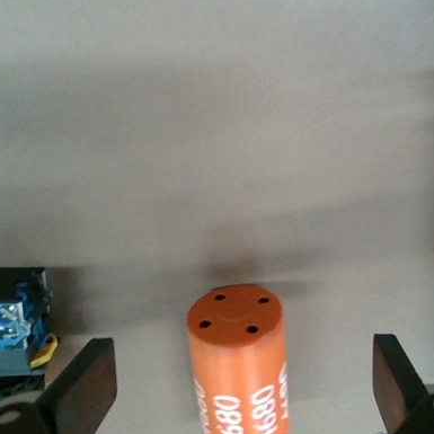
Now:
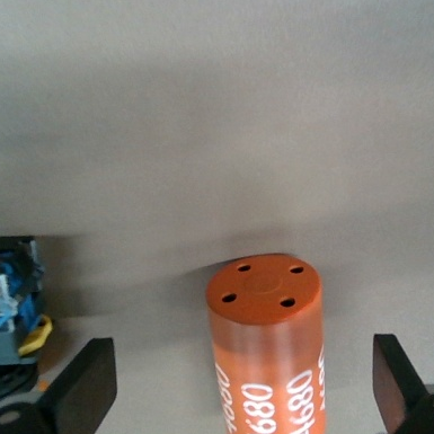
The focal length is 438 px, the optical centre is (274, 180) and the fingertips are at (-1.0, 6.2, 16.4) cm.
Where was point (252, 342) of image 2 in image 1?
[223, 362]
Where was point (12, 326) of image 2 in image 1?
[26, 344]
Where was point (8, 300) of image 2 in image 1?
[23, 323]
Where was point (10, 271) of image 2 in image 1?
[25, 298]
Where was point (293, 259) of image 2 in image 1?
[261, 290]
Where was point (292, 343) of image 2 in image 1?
[256, 363]
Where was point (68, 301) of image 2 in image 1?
[71, 320]
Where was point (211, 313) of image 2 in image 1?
[190, 336]
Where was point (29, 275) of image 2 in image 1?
[40, 301]
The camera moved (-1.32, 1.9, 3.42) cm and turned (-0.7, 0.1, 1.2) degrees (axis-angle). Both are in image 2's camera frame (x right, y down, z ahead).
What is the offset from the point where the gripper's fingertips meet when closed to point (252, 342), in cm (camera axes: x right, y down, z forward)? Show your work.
In image 1: (223, 362)
Lens distortion: small
Corrected for the turn = (223, 362) rotated by (0.7, -0.1, -1.2) degrees = (226, 357)
Disparity in x = 226 - 252 = -26 px
Pixels from centre = 226 - 274 = -48 px
Depth = (focal length × move right - pixels from centre × move ahead) / disparity = (438 × (-1.32) - (-48) × 3.42) / (-26) = (-578.16 - (-164.16)) / (-26) = -414 / (-26) = 15.9 cm
Right of the camera = (x - centre x) × depth / focal length = (252 - 274) × 15.9 / 438 = -0.8 cm
Down from the camera = (y - centre y) × depth / focal length = (342 - 180) × 15.9 / 438 = 5.9 cm
Offset = (right, down, depth) - fingertips = (-0.8, 5.9, 15.9) - (-1.0, 6.2, 16.4) = (0.2, -0.3, -0.5) cm
Is that point where the fingertips would close? yes
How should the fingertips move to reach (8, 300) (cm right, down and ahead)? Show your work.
In image 1: (23, 323)
Lens distortion: small
Corrected for the turn = (23, 323) rotated by (0.7, -0.1, -1.2) degrees = (26, 322)
Disparity in y = 322 - 300 = 22 px
Pixels from centre = 322 - 180 = 142 px
Depth = (focal length × move down - pixels from centre × move ahead) / disparity = (438 × 1.9 - 142 × 3.42) / 22 = (832.2 - 485.64) / 22 = 346.56 / 22 = 15.8 cm
Right of the camera = (x - centre x) × depth / focal length = (8 - 274) × 15.8 / 438 = -9.6 cm
Down from the camera = (y - centre y) × depth / focal length = (300 - 180) × 15.8 / 438 = 4.3 cm
Offset = (right, down, depth) - fingertips = (-9.6, 4.3, 15.8) - (-1.0, 6.2, 16.4) = (-8.6, -1.9, -0.6) cm
Is that point where the fingertips would close? no
